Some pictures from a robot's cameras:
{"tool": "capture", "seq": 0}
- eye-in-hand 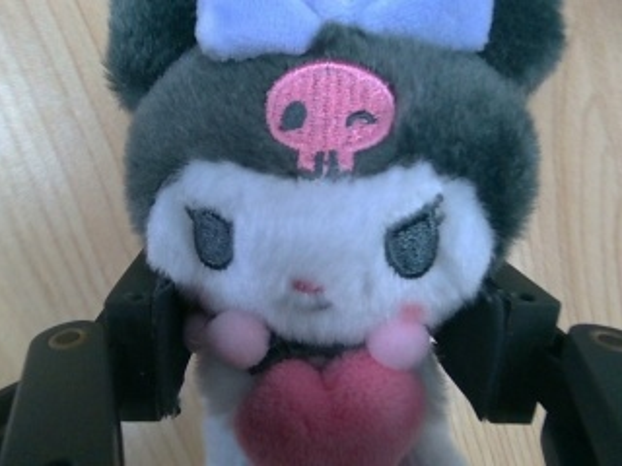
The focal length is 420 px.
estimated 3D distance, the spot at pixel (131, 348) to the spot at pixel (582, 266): 0.137 m
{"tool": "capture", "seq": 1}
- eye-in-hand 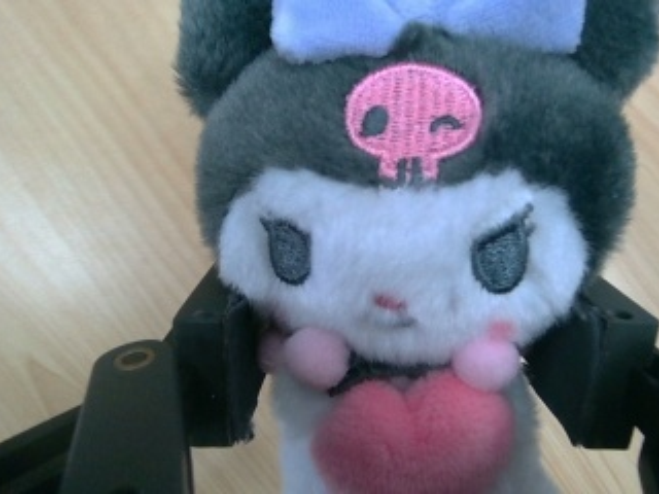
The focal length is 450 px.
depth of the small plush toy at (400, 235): 0.066 m
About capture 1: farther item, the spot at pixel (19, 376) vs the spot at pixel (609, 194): the spot at pixel (19, 376)
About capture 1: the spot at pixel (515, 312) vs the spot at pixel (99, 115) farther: the spot at pixel (99, 115)
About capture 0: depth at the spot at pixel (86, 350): 0.063 m
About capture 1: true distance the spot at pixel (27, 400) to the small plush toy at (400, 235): 0.271 m
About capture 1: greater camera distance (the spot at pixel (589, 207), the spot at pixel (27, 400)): the spot at pixel (27, 400)
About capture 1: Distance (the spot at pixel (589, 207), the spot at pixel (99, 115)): 0.258 m
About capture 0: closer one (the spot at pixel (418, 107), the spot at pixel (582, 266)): the spot at pixel (418, 107)
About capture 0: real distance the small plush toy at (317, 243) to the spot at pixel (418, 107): 0.025 m
